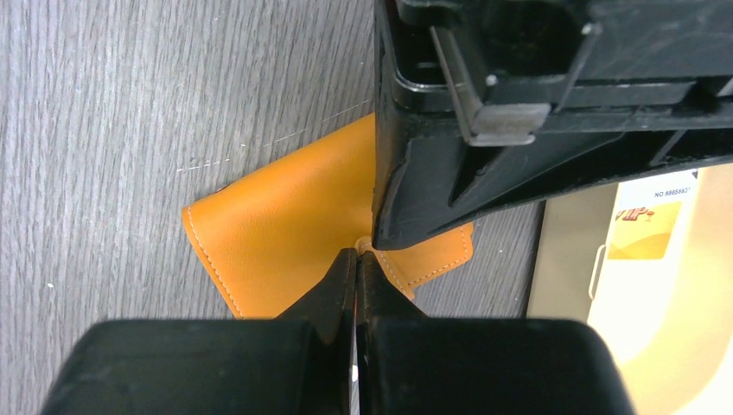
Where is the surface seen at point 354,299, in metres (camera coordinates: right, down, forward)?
(-0.002, 0.023, 0.100)

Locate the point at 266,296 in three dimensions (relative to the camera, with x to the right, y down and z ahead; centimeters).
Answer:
(-3.7, 3.3, 14.5)

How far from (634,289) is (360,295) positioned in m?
0.200

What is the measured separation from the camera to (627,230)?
7.86 inches

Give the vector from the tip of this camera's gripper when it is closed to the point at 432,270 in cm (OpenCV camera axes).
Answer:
(3.3, 0.7, 1.1)

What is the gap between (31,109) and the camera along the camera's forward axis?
4.91 inches

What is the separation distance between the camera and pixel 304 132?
15.0 centimetres

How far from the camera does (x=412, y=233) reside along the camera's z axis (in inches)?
4.96

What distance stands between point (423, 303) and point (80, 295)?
0.487 ft

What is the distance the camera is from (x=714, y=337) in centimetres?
20.1

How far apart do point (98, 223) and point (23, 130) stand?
0.038m

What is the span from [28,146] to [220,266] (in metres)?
0.077

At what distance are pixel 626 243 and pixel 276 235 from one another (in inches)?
7.37

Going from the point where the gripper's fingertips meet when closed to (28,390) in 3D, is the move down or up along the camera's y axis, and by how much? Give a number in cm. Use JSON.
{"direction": "down", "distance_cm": 5.4}

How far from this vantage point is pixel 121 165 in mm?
136

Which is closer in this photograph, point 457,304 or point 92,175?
point 92,175

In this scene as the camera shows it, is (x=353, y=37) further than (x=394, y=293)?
Yes

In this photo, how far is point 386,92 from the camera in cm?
7.0

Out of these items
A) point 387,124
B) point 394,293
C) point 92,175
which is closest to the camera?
point 387,124

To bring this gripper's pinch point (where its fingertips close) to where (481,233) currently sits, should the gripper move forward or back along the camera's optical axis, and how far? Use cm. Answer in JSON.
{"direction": "forward", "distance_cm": 3.7}

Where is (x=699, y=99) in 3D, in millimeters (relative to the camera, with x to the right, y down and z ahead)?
(56, -19, 61)

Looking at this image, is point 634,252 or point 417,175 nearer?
point 417,175

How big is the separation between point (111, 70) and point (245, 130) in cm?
4.8

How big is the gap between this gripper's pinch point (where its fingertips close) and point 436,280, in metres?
0.057

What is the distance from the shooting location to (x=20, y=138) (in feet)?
0.414

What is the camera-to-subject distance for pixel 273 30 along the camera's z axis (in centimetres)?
13.7

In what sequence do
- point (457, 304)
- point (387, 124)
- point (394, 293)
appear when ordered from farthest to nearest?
point (457, 304) → point (394, 293) → point (387, 124)
